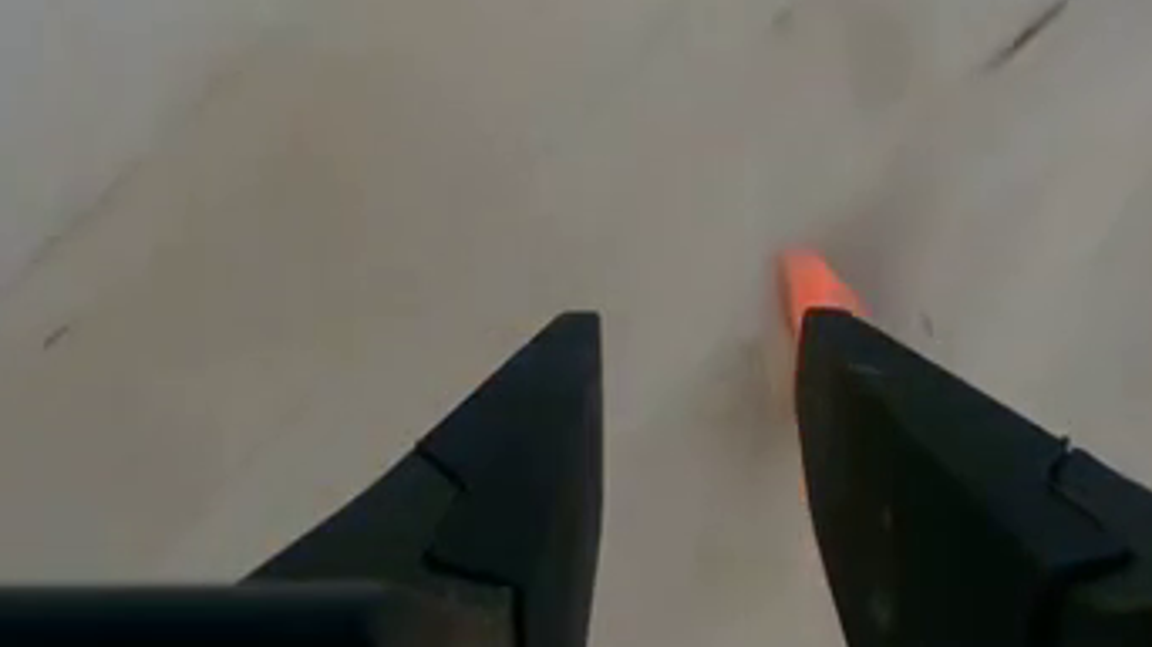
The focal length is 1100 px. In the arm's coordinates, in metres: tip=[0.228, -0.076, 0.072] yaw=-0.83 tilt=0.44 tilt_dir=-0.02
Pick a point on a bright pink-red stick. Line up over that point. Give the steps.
Bright pink-red stick: pixel (810, 278)
Spot straight below the gripper: (504, 272)
Offset right in the picture ≈ 0.058 m
Offset up in the picture ≈ -0.003 m
Picture right, in the arm's axes = (cos(yaw), sin(yaw)) = (cos(-0.83), sin(-0.83)) = (0.675, -0.738)
Picture up, in the arm's axes = (-sin(yaw), cos(yaw)) = (0.738, 0.675)
Move = offset right × picture right + offset up × picture up = 0.058 × (0.675, -0.738) + (-0.003) × (0.738, 0.675) = (0.037, -0.045) m
Target = tip + move = (0.228, -0.076) + (0.037, -0.045) = (0.265, -0.121) m
Length of the move = √(0.037² + (-0.045)²) = 0.058 m
Lined up to begin with (within 0.02 m)? 0.058 ≥ 0.02, so no
